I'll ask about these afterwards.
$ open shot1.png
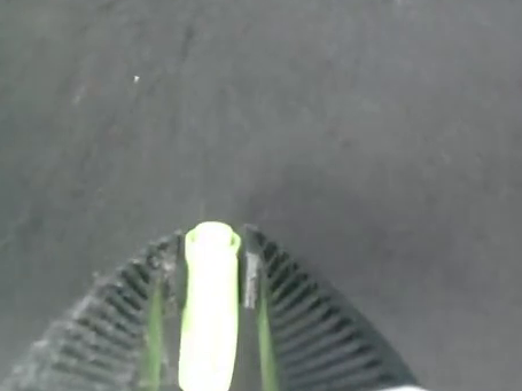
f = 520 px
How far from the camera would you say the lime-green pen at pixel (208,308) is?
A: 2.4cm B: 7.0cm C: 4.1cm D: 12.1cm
D

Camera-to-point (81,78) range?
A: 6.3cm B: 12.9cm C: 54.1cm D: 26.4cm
B

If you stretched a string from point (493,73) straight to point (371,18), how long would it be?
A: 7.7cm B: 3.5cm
B

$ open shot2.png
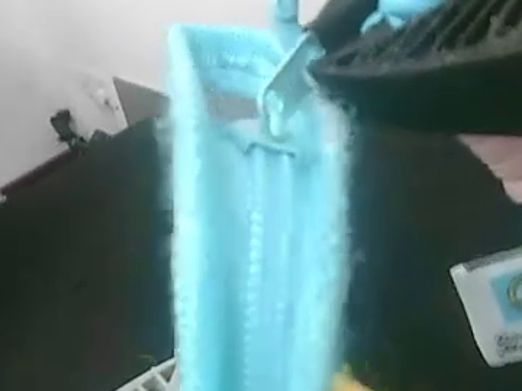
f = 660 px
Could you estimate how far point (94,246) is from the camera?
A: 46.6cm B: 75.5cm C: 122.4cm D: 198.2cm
A

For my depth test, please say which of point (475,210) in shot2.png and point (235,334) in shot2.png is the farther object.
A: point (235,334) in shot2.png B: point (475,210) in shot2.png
B

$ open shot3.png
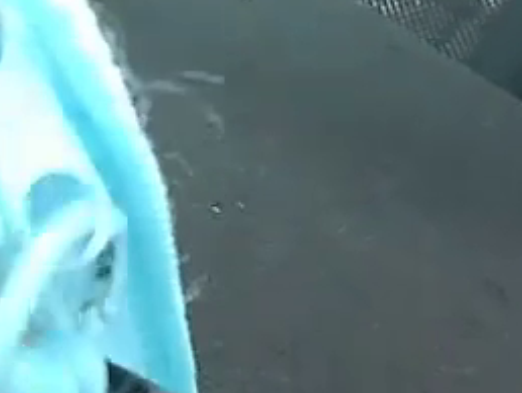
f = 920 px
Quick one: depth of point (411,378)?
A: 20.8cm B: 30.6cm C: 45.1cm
B

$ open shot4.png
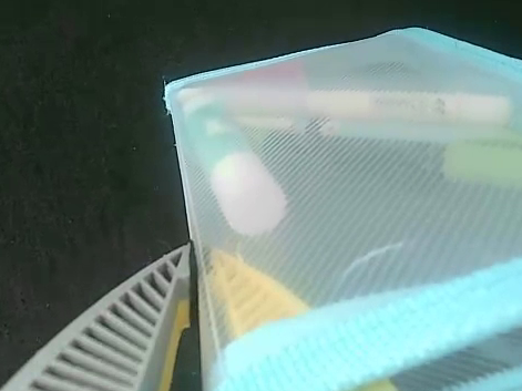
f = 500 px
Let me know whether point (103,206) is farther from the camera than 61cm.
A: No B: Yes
A

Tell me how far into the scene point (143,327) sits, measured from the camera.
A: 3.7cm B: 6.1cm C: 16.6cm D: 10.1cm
D

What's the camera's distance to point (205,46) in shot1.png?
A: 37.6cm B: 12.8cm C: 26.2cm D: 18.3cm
B

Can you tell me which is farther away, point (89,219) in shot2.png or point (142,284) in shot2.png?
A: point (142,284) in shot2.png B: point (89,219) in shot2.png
B

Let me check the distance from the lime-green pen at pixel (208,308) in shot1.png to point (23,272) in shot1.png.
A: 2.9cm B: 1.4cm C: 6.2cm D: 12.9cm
C

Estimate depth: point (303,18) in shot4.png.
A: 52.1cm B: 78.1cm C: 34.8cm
C

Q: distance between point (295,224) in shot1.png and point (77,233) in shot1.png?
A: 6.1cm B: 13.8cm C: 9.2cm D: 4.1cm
A

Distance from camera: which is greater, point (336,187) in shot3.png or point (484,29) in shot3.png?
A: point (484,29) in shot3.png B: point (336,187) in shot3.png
A

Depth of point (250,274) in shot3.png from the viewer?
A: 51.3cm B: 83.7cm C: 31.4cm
C

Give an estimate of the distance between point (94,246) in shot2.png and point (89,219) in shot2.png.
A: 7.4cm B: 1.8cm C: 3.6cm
C

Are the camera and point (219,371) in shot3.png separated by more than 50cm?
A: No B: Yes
A

